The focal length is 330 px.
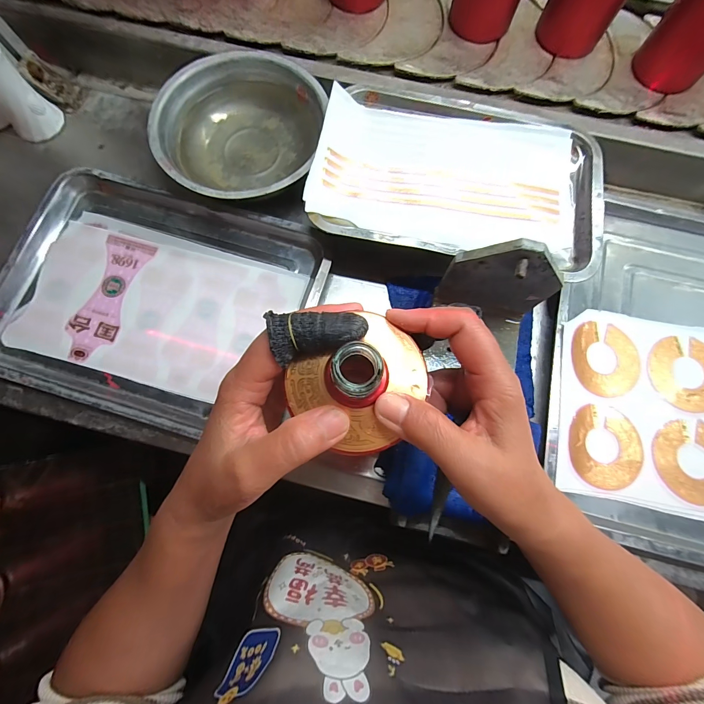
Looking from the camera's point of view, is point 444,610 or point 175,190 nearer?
point 444,610

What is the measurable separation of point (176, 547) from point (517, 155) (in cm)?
49.3

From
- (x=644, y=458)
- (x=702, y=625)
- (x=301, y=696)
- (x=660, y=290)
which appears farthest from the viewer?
(x=660, y=290)

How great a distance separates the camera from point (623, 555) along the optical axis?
219mm

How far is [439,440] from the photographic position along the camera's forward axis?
161 millimetres

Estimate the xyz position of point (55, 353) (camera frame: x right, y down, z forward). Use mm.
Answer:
(-321, 1, 359)

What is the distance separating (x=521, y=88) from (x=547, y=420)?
414 mm

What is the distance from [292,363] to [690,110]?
599 mm

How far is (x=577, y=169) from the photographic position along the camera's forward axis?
0.370 metres

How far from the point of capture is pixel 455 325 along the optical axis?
0.581ft

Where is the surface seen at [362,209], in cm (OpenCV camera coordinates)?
(1.1, -15.5, 35.9)

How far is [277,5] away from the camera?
0.450 m

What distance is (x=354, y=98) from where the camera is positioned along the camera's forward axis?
386 mm

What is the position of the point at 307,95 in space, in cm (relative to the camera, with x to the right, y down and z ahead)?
(-5.5, -31.6, 40.8)

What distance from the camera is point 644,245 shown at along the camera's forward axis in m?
0.406

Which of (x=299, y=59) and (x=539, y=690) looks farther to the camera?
(x=299, y=59)

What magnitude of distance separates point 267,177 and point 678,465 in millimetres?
561

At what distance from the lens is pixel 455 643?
0.216 m

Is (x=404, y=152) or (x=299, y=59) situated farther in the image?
(x=299, y=59)

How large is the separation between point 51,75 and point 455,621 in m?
0.754

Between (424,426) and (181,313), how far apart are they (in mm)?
319

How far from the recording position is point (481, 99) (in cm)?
40.8

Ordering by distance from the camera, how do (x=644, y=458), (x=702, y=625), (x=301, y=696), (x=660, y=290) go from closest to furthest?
(x=301, y=696) → (x=702, y=625) → (x=644, y=458) → (x=660, y=290)
